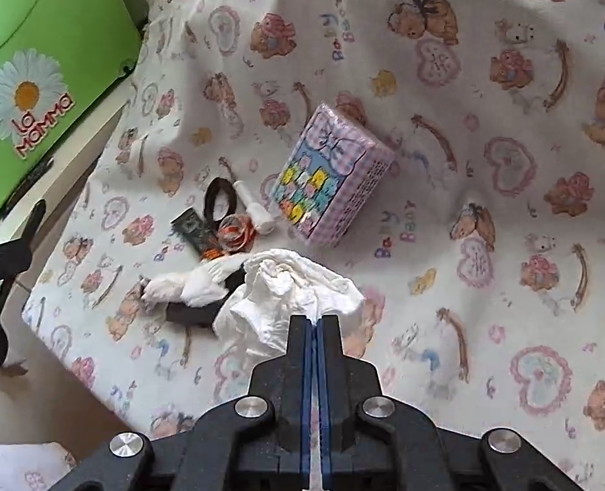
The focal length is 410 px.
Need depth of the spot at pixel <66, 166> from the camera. 41.0 centimeters.
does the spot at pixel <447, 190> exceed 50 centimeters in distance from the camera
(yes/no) No.
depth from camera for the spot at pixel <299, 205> 24.0 centimeters.
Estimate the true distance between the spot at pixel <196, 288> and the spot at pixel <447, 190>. 15.9 centimeters.
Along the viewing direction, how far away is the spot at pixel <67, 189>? 41.7 centimeters.
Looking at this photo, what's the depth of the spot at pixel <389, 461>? 6.8 centimeters.
